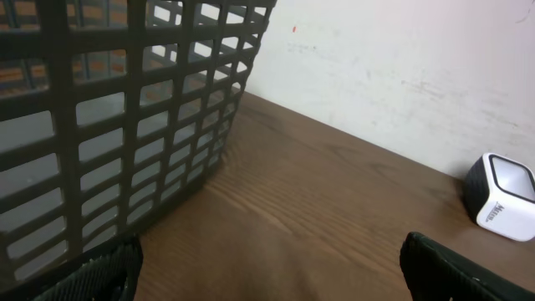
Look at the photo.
In the picture from the camera on the wrist, what's the up/down difference between the grey basket @ (x=125, y=72) and the gripper's direction line? I need it in centimeters. Tell me briefly.
Estimate: 5 cm up.
Forward distance along the gripper's axis, fingertips to the grey basket @ (x=125, y=72)? I need it in centimeters. Tell me briefly.
About 7 cm along the axis.
How far laterally do the gripper fingers have to travel to be aligned with the grey basket @ (x=125, y=72)? I need it in centimeters. Tell me briefly.
Best guess: 7 cm to the left.
